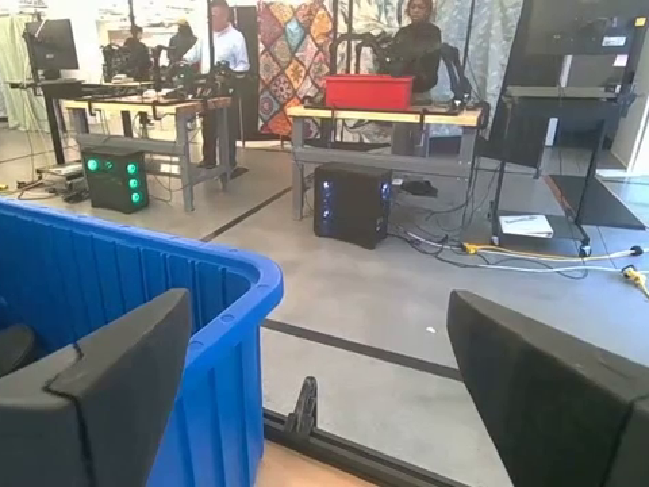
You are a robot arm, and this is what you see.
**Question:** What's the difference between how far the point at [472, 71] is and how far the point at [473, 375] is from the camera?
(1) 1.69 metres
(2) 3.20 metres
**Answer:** 2

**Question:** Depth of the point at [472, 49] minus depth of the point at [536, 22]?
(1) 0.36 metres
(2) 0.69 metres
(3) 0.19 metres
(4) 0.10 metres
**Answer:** 2

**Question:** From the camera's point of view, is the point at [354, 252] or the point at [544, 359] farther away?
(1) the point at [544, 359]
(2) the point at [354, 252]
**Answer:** 2

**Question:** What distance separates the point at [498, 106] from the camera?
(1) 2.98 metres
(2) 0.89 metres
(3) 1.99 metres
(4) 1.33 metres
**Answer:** 1

